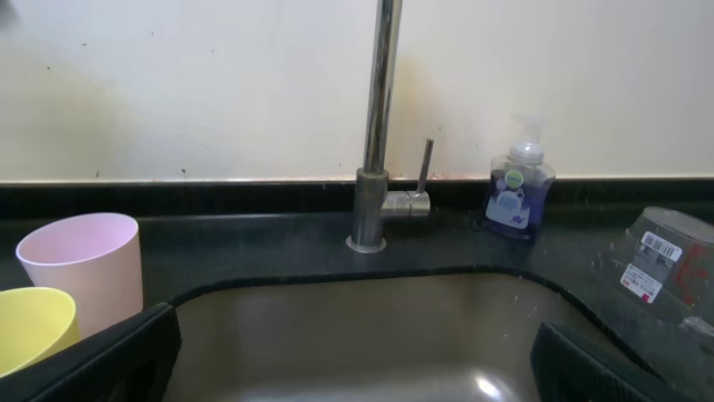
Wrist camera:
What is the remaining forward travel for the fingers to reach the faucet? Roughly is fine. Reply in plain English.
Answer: Around 0.30 meters to go.
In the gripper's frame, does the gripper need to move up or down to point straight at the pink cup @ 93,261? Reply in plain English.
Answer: To aim directly at the pink cup @ 93,261, the end effector must shift, in its own frame, down.
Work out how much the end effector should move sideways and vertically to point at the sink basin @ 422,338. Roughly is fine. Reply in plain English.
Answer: That's 0.07 meters to the right and 0.27 meters down.
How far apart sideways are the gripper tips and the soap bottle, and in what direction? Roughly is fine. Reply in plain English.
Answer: 0.21 meters to the right, approximately.
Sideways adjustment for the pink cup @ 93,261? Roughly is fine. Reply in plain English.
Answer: 0.19 meters to the left to line up with the pink cup @ 93,261.
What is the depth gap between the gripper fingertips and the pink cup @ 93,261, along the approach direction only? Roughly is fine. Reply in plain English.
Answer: Still 0.13 meters.
